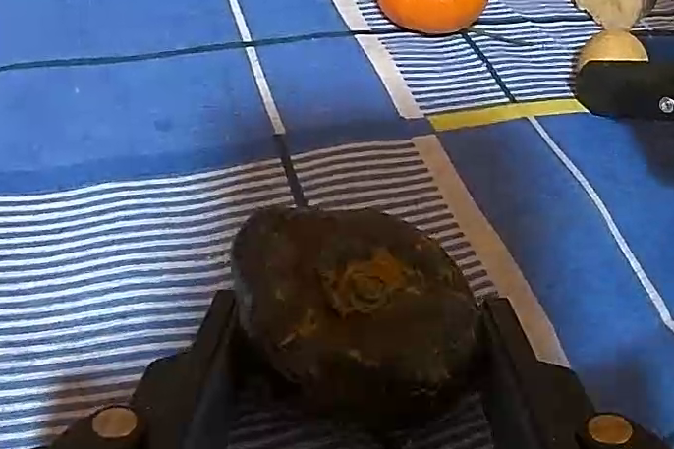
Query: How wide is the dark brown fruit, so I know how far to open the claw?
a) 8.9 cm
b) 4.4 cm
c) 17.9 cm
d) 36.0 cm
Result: b
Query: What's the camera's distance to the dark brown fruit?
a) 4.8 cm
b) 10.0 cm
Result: b
